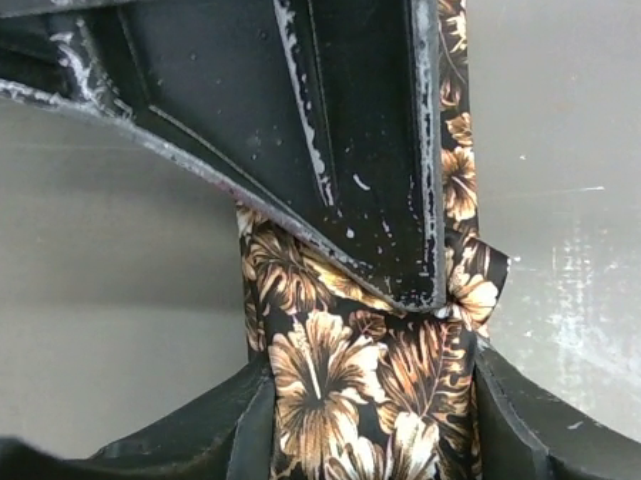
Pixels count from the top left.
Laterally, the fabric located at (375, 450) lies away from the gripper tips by 1 millimetre to the left.
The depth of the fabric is 110 millimetres.
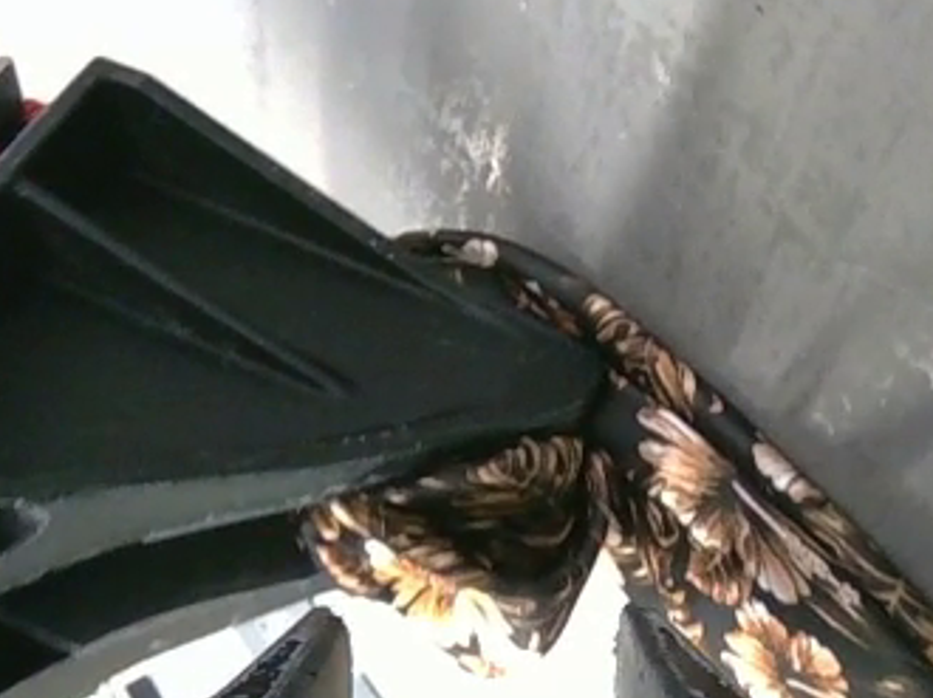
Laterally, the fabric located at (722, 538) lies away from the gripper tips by 31 millimetres to the right.
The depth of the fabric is 143 millimetres.
